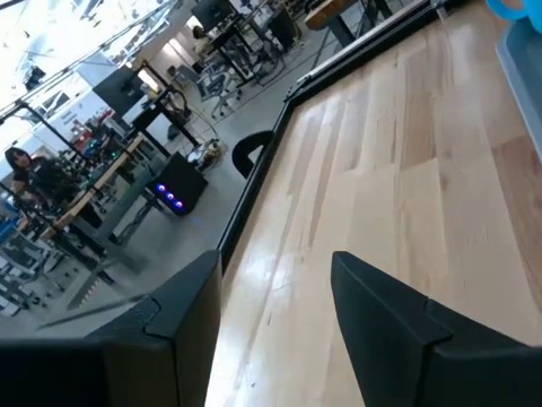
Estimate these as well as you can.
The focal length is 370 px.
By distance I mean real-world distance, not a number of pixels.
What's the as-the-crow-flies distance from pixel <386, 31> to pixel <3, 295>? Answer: Straight line: 5.08 metres.
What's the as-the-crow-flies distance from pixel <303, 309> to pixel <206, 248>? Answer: Straight line: 2.47 metres.
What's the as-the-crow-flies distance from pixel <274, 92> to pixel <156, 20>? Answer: Straight line: 2.13 metres.
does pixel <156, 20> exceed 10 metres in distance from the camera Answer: No.
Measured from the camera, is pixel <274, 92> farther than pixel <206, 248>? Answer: Yes.
